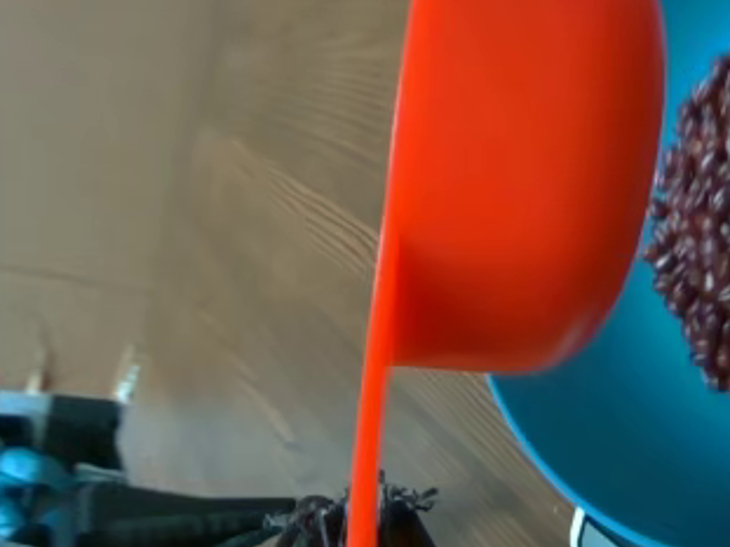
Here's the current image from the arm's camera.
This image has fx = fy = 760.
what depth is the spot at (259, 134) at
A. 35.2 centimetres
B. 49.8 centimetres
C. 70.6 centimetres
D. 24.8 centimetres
C
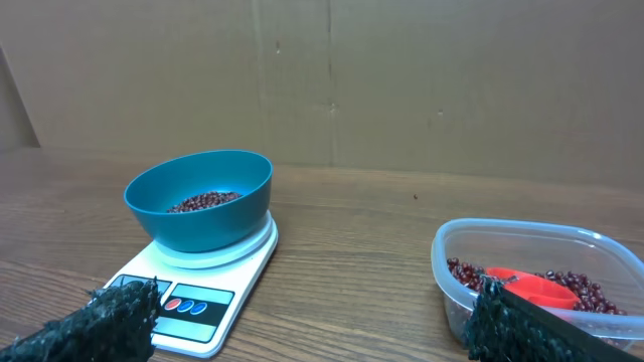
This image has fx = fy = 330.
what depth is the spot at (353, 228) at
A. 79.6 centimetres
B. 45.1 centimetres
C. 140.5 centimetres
B
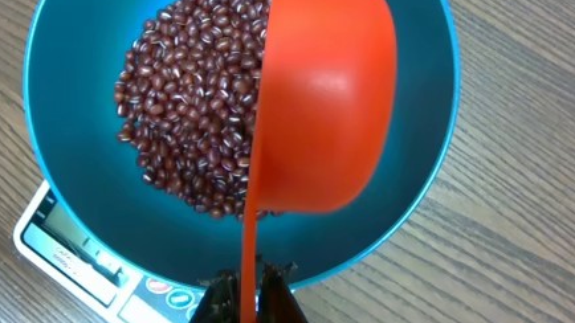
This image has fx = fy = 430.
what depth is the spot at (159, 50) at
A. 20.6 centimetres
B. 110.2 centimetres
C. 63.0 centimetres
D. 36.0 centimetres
A
